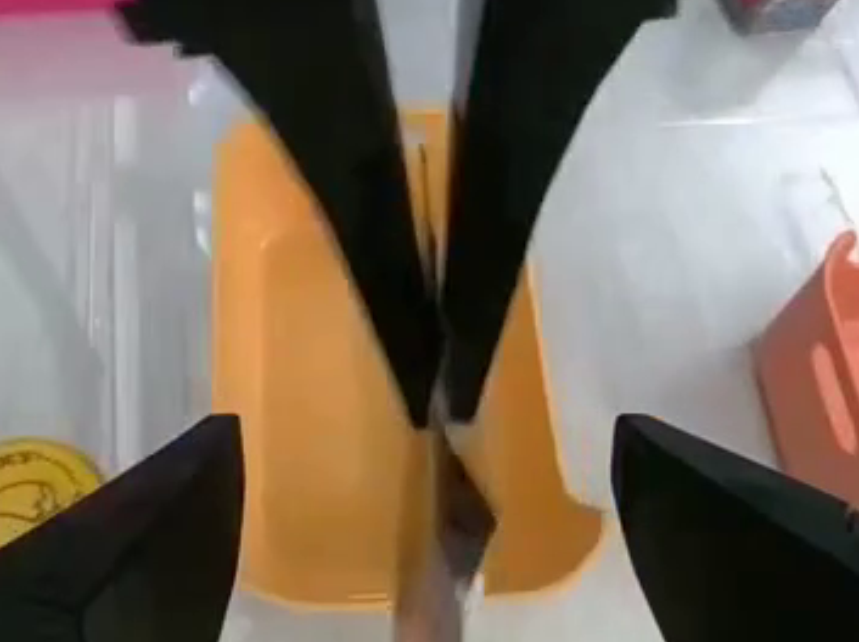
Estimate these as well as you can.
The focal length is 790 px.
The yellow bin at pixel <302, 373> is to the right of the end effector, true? No
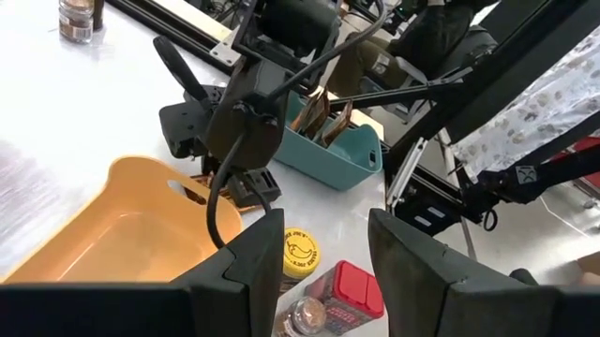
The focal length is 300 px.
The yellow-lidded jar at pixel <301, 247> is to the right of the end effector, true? No
